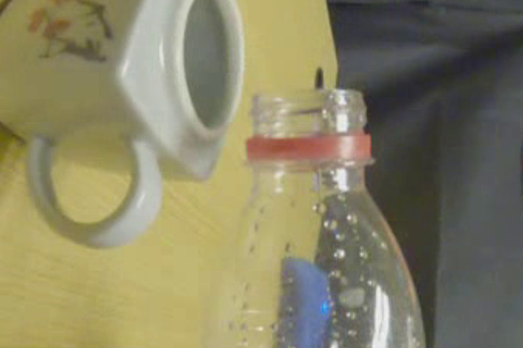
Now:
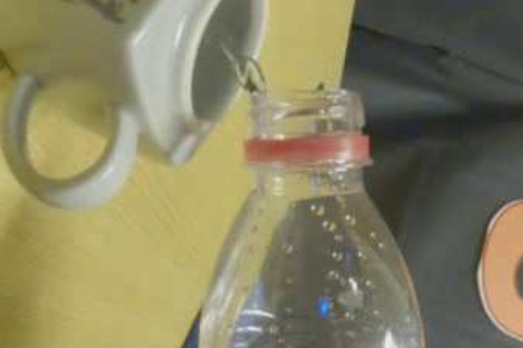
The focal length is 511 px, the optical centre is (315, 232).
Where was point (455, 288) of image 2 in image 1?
[513, 223]
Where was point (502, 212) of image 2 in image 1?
out of view
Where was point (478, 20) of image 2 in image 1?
out of view
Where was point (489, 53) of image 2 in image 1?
out of view
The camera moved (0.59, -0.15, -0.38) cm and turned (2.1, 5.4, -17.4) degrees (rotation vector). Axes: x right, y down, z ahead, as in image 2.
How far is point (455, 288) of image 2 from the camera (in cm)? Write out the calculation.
Same point in image 1: (513, 223)
Lens distortion: too large to triangulate
Depth ≈ 78.5 cm
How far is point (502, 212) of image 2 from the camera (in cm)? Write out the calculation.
Same point in image 1: out of view, so can't triangulate
Depth ≈ 81.1 cm
